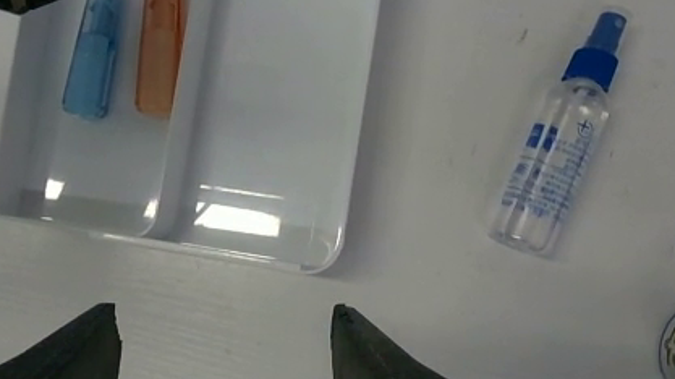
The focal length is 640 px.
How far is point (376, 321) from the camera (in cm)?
35.5
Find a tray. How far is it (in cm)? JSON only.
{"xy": [298, 97], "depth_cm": 36.4}
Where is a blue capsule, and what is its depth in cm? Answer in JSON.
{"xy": [91, 55], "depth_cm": 37.1}
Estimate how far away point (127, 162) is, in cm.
37.9
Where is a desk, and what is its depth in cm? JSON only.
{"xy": [203, 340], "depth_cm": 37.2}
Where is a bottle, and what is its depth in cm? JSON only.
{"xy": [556, 154], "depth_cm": 31.4}
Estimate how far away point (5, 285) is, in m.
0.39
